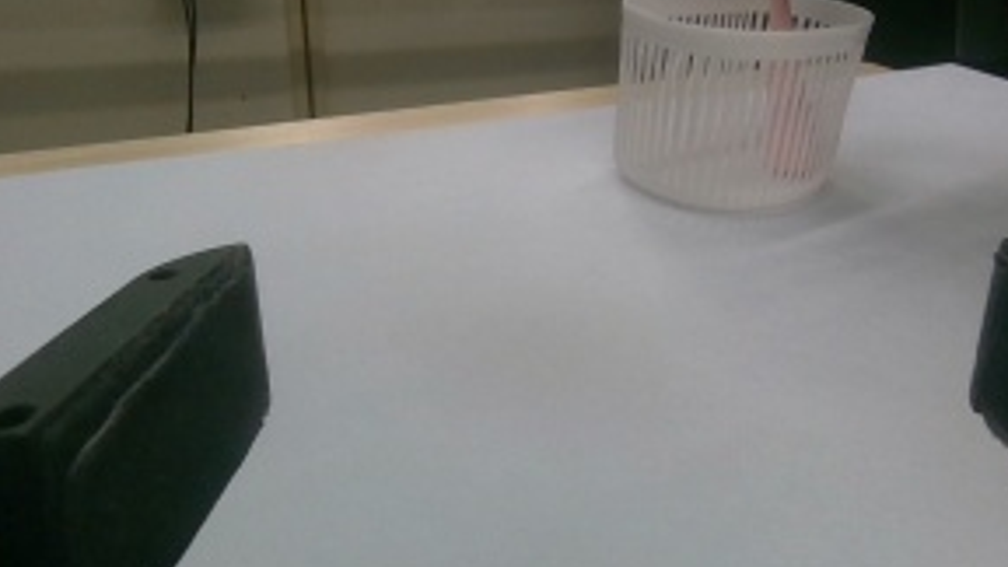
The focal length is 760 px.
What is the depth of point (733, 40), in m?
0.345
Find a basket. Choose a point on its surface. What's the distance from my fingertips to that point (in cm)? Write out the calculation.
Where the fingertips would meet: pixel (608, 275), depth ≈ 11.4 cm
Basket: pixel (736, 89), depth ≈ 35.6 cm
Forward = object depth − fingertip depth = 35.6 − 11.4 = 24.2 cm
Right of the fingertips ≈ 8.1 cm
Down from the fingertips ≈ -7.1 cm
Total distance = √(forward² + right² + down²) = √(24.2² + 8.1² + (-7.1)²) = 26.5 cm
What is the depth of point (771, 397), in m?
0.265
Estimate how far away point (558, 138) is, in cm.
46.6
